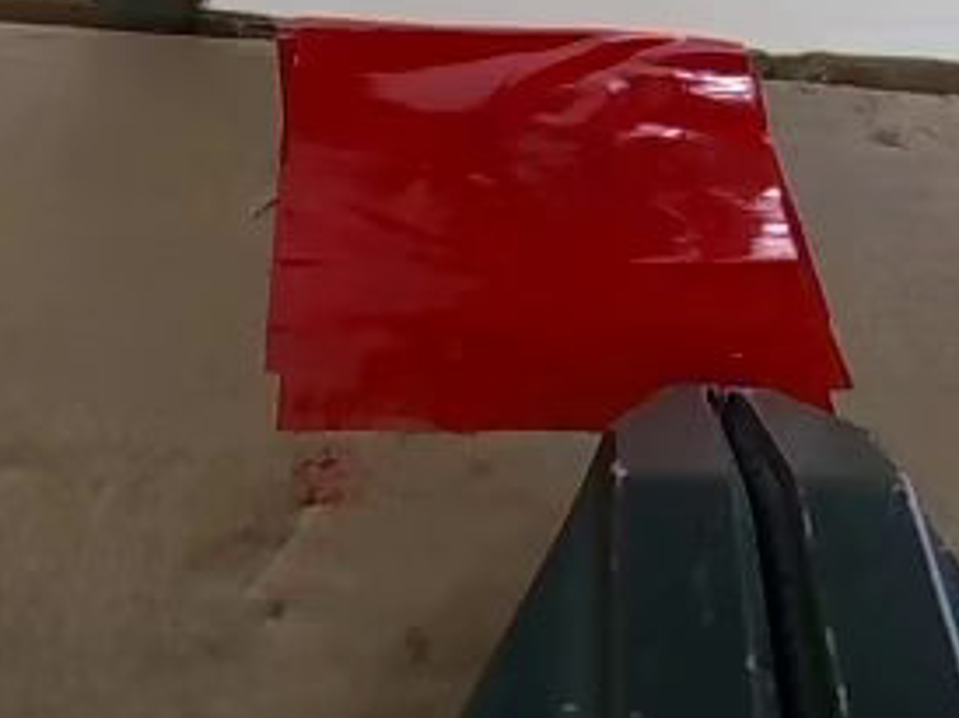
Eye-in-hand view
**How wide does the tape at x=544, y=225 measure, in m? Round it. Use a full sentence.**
A gripper closing on the tape at x=544, y=225 needs an opening of about 0.05 m.

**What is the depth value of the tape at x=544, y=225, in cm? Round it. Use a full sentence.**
In camera coordinates, the tape at x=544, y=225 has a depth of 12 cm.

